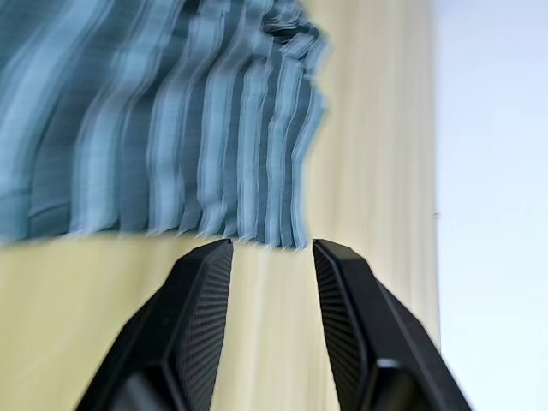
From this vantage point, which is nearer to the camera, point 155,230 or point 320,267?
point 320,267

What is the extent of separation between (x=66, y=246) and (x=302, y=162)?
21.7 centimetres

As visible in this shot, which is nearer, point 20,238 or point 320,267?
point 320,267

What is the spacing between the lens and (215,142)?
203mm

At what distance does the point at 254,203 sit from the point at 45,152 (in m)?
0.142

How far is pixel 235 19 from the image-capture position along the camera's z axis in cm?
21.8

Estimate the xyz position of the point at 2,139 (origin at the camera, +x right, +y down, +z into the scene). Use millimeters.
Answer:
(-123, -37, 115)

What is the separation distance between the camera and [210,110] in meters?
0.200

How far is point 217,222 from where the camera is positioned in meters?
0.200

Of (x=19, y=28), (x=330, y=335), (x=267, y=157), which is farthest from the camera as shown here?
(x=267, y=157)

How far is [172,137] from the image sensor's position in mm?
176

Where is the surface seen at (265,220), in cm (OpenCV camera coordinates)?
(-0.8, 0.0, 24.0)

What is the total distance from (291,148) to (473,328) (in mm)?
545

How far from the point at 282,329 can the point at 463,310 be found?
495 mm

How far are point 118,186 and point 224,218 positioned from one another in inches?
3.08

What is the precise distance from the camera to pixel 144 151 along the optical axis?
0.161 meters

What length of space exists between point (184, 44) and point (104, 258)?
15.3 cm

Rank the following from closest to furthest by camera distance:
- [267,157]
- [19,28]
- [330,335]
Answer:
1. [330,335]
2. [19,28]
3. [267,157]

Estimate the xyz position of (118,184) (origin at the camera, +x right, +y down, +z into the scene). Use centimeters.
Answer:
(-8.8, -2.1, 14.8)

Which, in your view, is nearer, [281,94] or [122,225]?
[122,225]

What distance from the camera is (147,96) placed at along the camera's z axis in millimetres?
164

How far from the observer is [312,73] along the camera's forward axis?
11.92 inches

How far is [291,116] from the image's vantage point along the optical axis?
0.891 feet
